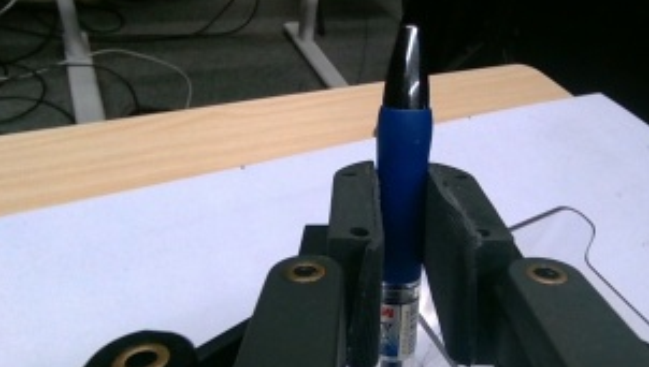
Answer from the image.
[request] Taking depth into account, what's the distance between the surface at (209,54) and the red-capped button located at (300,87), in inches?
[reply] no red-capped button in this image
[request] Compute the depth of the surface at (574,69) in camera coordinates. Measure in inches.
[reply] 40.7 in
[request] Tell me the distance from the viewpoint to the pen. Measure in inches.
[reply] 4.1 in
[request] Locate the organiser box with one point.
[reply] not in frame
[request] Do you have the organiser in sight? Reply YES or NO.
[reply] NO
